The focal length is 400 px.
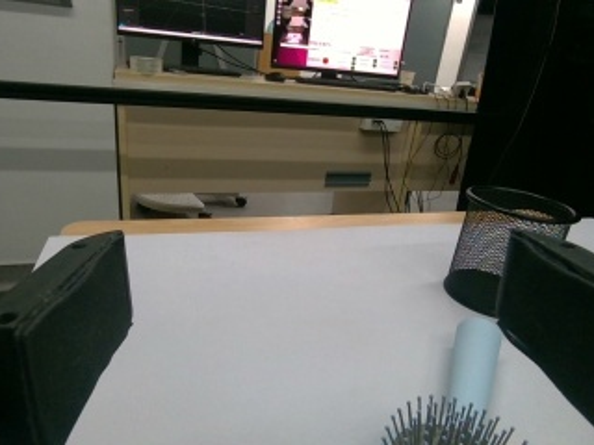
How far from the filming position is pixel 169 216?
198.6 cm

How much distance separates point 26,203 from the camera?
4.119ft

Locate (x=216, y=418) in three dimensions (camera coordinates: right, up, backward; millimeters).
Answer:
(-46, -111, -225)

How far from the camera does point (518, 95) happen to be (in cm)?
130.2

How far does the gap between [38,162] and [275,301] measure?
1.223 meters

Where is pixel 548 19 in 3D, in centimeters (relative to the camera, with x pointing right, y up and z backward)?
(70.4, 57.2, -117.6)

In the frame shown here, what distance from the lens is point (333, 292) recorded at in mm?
373

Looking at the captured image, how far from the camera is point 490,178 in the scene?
1.428 metres

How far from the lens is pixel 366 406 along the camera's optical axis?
249 millimetres

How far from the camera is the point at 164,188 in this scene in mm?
1462

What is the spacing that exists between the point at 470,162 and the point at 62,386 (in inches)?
62.59

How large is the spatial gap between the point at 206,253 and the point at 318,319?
0.485ft

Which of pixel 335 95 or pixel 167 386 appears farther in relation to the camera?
pixel 335 95

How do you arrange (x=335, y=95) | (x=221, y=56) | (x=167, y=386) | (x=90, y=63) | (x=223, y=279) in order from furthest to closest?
(x=221, y=56)
(x=335, y=95)
(x=90, y=63)
(x=223, y=279)
(x=167, y=386)

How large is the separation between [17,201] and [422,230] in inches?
50.43

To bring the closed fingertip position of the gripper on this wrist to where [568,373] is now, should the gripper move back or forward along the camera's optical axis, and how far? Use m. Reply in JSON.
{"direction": "back", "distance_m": 0.036}

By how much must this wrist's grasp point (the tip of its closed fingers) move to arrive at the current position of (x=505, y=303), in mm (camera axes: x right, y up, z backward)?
(46, -11, 19)

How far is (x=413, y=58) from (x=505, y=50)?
1.523 metres

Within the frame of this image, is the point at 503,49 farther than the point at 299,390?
Yes

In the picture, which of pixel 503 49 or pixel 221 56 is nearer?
pixel 503 49

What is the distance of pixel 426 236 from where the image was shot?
1.760 ft

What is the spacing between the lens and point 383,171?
5.697 ft

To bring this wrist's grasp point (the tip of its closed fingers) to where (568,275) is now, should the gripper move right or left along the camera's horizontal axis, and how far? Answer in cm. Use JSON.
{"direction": "right", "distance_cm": 4.9}

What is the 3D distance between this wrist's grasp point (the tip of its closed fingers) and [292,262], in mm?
310

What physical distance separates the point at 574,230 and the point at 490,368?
462mm

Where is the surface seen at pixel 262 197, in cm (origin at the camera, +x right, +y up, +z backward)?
(-21.4, 15.3, -245.9)

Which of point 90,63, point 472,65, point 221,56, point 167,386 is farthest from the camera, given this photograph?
point 472,65
